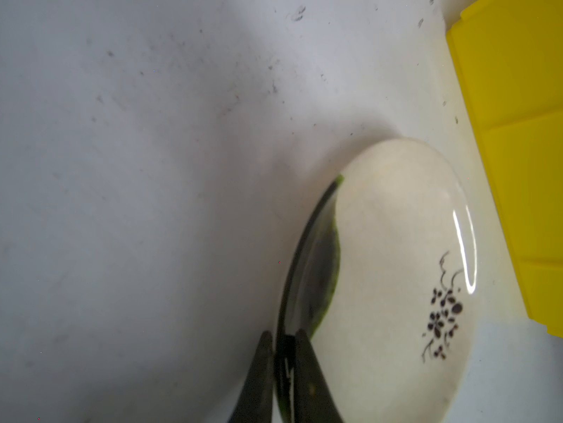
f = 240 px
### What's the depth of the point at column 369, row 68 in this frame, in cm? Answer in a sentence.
Along the camera's viewing axis, the point at column 369, row 68 is 14.3 cm out.

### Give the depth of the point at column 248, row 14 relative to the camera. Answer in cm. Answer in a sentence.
From where the picture was taken, the point at column 248, row 14 is about 9.8 cm away.

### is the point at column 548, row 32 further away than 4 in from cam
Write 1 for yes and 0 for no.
1

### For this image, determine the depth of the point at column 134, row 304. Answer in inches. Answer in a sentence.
From the lens, the point at column 134, row 304 is about 2.9 in away.

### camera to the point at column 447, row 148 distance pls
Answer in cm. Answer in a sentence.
Seen from the camera, the point at column 447, row 148 lies at a depth of 19.9 cm.

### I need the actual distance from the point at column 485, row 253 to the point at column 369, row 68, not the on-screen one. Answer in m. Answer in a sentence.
Going straight from the point at column 485, row 253 to the point at column 369, row 68 covers 0.208 m.

